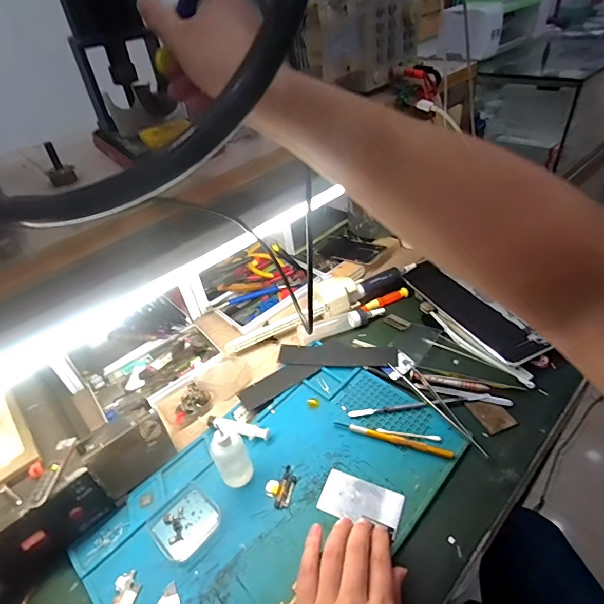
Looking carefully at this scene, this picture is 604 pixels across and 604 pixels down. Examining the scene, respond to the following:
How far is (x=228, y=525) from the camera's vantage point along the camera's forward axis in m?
0.41

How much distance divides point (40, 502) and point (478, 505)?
411 mm

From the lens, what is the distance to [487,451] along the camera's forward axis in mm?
433

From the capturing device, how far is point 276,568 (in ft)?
1.22

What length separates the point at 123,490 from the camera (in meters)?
0.43

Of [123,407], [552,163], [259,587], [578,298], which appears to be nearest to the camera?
[578,298]

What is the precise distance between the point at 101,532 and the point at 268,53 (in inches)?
18.24

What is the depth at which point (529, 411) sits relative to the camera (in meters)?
0.46

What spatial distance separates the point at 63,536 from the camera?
1.263 feet

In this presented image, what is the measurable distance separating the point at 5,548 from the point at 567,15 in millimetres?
2373

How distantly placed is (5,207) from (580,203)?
0.35 metres

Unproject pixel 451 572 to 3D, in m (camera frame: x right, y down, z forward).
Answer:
(0.134, 0.242, 0.356)

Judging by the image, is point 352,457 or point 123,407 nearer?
point 352,457

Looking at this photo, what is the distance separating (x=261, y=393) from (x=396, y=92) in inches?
16.27

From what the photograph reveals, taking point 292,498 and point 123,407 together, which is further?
point 123,407

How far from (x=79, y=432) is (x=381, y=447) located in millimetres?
381

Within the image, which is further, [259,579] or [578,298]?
[259,579]

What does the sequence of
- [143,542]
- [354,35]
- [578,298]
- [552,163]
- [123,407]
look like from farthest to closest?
[552,163], [123,407], [354,35], [143,542], [578,298]

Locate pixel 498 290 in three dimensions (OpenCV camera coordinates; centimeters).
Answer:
(12.1, -0.7, 24.5)

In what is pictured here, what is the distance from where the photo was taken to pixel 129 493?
438 mm

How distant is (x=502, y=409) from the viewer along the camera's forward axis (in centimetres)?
46.6

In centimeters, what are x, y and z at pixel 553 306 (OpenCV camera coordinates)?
(14.2, 0.2, 22.5)

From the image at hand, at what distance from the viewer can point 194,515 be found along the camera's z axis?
16.38 inches
